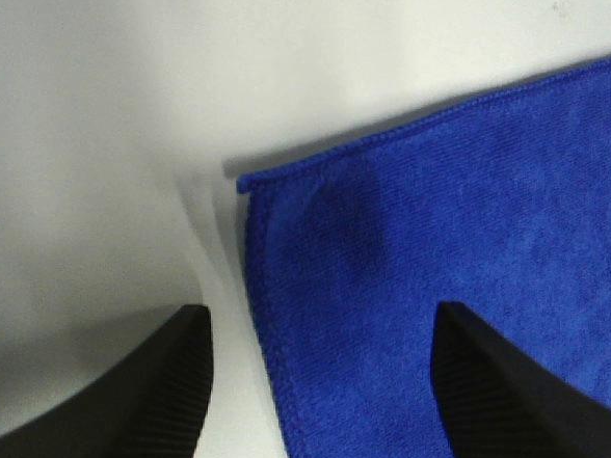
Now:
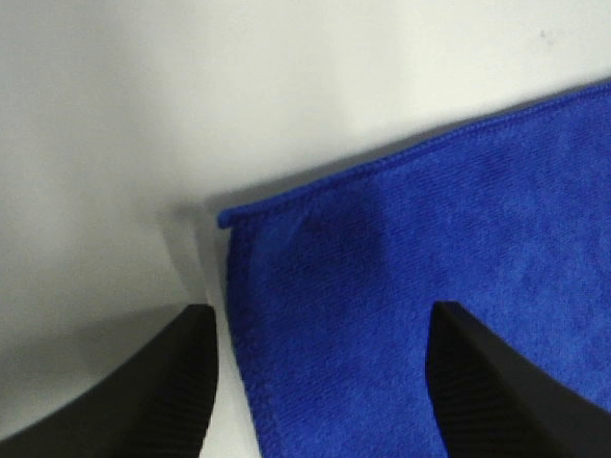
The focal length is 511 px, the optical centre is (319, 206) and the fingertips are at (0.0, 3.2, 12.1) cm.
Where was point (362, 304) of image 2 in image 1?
[375, 272]
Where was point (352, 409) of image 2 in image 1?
[365, 374]
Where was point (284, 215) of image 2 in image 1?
[301, 182]
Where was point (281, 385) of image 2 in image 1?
[297, 349]
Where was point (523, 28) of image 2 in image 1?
out of view
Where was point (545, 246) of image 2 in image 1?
[553, 219]
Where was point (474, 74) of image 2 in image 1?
[487, 45]
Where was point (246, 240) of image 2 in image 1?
[264, 206]
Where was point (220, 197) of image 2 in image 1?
[238, 164]
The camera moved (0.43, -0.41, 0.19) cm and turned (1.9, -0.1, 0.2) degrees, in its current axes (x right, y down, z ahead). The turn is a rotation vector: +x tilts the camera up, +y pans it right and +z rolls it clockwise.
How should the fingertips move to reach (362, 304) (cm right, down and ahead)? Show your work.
In image 1: (375, 272)
Lens distortion: small
Without the rotation = (375, 272) rotated by (-1.9, 0.1, -0.2) degrees = (376, 289)
Shift in y = 289 − 304 = -15 px
Pixels from centre = 289 − 206 = 83 px
Depth = (focal length × move down − pixels from centre × move ahead) ÷ shift = (511 × (-0.41) − 83 × 0.19) ÷ (-15) = (-209.51 − 15.77) ÷ (-15) = -225.28 ÷ (-15) = 15.0 cm
Right of the camera = (x − centre x) × depth ÷ focal length = (362 − 319) × 15.0 ÷ 511 = 1.3 cm
Down from the camera = (y − centre y) × depth ÷ focal length = (304 − 206) × 15.0 ÷ 511 = 2.9 cm
From the fingertips = (right, down, depth) − fingertips = (1.3, 2.9, 15.0) − (0.0, 3.2, 12.1) = (1.3, -0.3, 2.9) cm
Between the fingers? no
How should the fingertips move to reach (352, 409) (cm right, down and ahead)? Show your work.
In image 1: (365, 374)
Lens distortion: small
Without the rotation = (365, 374) rotated by (-1.9, 0.1, -0.2) degrees = (367, 393)
Shift in y = 393 − 409 = -16 px
Pixels from centre = 393 − 206 = 187 px
Depth = (focal length × move down − pixels from centre × move ahead) ÷ shift = (511 × (-0.41) − 187 × 0.19) ÷ (-16) = (-209.51 − 35.53) ÷ (-16) = -245.04 ÷ (-16) = 15.3 cm
Right of the camera = (x − centre x) × depth ÷ focal length = (352 − 319) × 15.3 ÷ 511 = 1.0 cm
Down from the camera = (y − centre y) × depth ÷ focal length = (409 − 206) × 15.3 ÷ 511 = 6.1 cm
From the fingertips = (right, down, depth) − fingertips = (1.0, 6.1, 15.3) − (0.0, 3.2, 12.1) = (1.0, 2.9, 3.2) cm
Between the fingers? no
